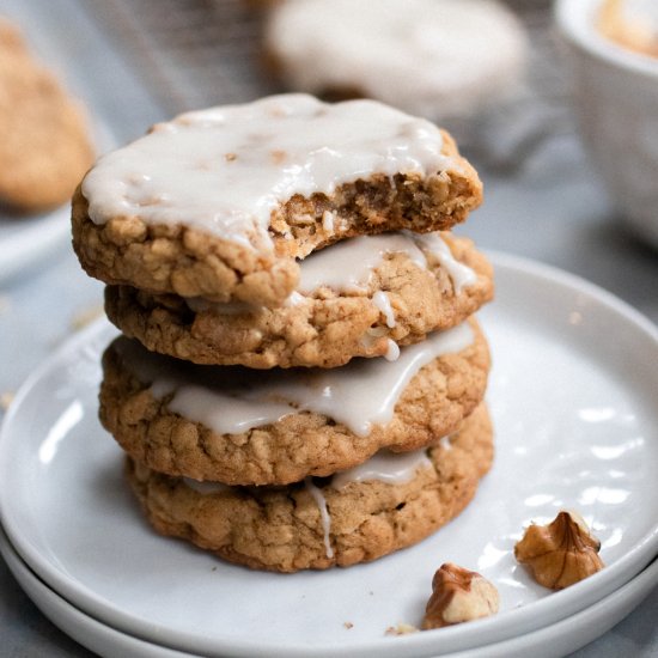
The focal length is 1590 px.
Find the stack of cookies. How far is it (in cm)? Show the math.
Location: (292, 328)
Edge pixels: (245, 105), (342, 565)
Size in the image = sqrt((342 - 245)**2 + (565 - 105)**2) = 470 px
Real size ~ 9.0 cm
Depth = focal length * real size / size in the image = 1590 * 9.0 / 470 = 30.4 cm
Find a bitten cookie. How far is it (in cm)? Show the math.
Location: (262, 195)
Edge pixels: (75, 231), (463, 159)
Size in the image = sqrt((463 - 75)**2 + (231 - 159)**2) = 395 px
Real size ~ 7.4 cm
Depth = focal length * real size / size in the image = 1590 * 7.4 / 395 = 29.8 cm
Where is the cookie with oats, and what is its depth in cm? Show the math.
Location: (286, 409)
Edge pixels: (103, 424), (483, 391)
Size in the image = sqrt((483 - 103)**2 + (424 - 391)**2) = 381 px
Real size ~ 7.4 cm
Depth = focal length * real size / size in the image = 1590 * 7.4 / 381 = 30.9 cm
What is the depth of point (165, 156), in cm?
30.9
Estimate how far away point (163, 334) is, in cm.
29.5
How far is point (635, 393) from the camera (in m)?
0.353
